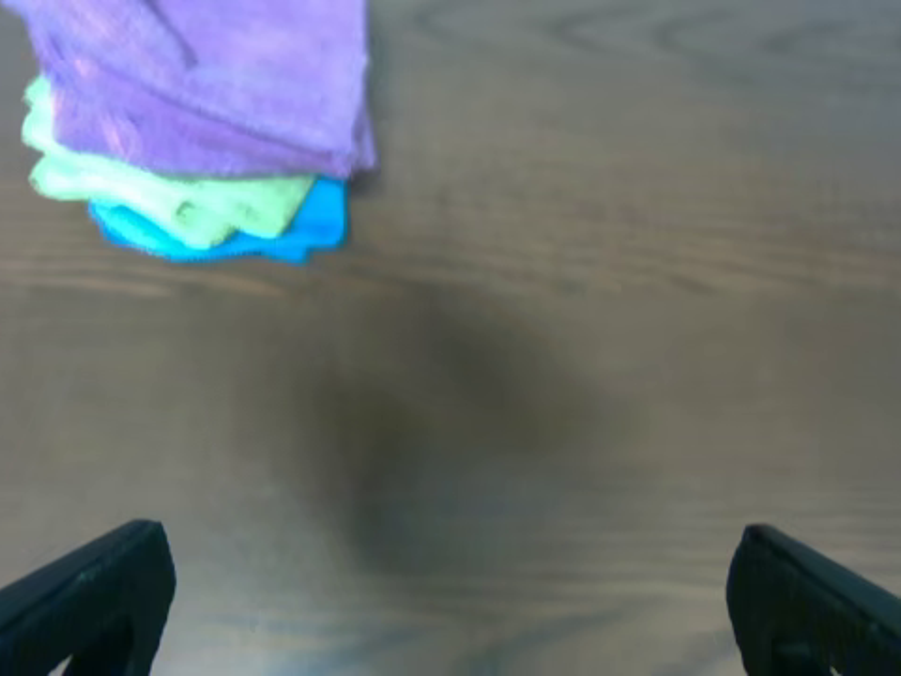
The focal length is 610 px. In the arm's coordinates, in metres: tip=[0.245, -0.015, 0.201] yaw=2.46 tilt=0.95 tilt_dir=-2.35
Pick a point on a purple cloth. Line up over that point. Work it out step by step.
Purple cloth: pixel (209, 87)
Going straight down, the gripper lands at: (382, 625)
Gap right in the image ≈ -0.096 m
Gap up in the image ≈ 0.222 m
Image right, in the arm's axes = (cos(yaw), sin(yaw)) = (cos(2.46), sin(2.46)) = (-0.777, 0.630)
Image up, in the arm's axes = (-sin(yaw), cos(yaw)) = (-0.630, -0.777)
Move = gap right × image right + gap up × image up = -0.096 × (-0.777, 0.630) + 0.222 × (-0.630, -0.777) = (-0.065, -0.233) m
Target = tip + move = (0.245, -0.015) + (-0.065, -0.233) = (0.180, -0.248) m
Distance to move = √((-0.065)² + (-0.233)²) = 0.242 m
Lined up to begin with (within 0.02 m)? 0.242 ≥ 0.02, so no
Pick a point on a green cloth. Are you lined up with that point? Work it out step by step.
Green cloth: pixel (201, 207)
Going straight down, the gripper lands at: (382, 625)
Gap right in the image ≈ -0.106 m
Gap up in the image ≈ 0.194 m
Image right, in the arm's axes = (cos(yaw), sin(yaw)) = (cos(2.46), sin(2.46)) = (-0.777, 0.630)
Image up, in the arm's axes = (-sin(yaw), cos(yaw)) = (-0.630, -0.777)
Move = gap right × image right + gap up × image up = -0.106 × (-0.777, 0.630) + 0.194 × (-0.630, -0.777) = (-0.040, -0.218) m
Target = tip + move = (0.245, -0.015) + (-0.040, -0.218) = (0.205, -0.233) m
Distance to move = √((-0.040)² + (-0.218)²) = 0.222 m
Lined up (within 0.02 m)? 0.222 ≥ 0.02, so no
